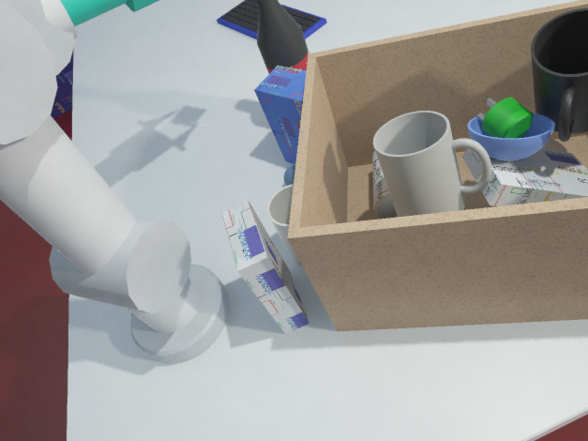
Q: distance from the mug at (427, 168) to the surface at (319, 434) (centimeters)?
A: ~32.7 centimeters
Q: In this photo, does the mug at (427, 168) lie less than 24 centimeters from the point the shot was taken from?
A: Nope
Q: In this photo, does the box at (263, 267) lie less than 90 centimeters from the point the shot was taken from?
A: Yep
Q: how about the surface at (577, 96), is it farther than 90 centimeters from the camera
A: Nope
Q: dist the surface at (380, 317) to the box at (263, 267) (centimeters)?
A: ~16.3 centimeters
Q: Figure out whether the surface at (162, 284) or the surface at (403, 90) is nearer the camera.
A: The surface at (162, 284)
